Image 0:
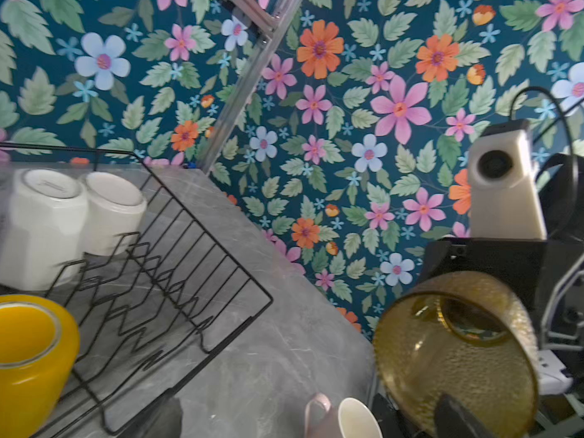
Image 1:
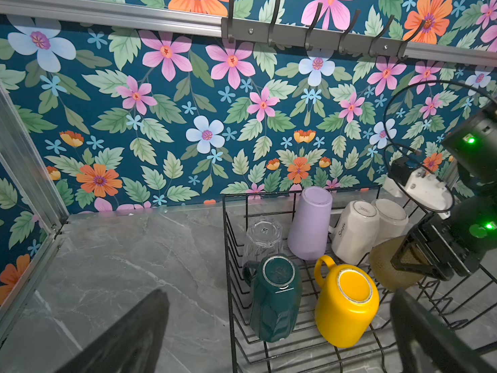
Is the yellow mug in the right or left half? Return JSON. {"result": "right"}
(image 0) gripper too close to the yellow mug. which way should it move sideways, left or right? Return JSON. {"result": "right"}
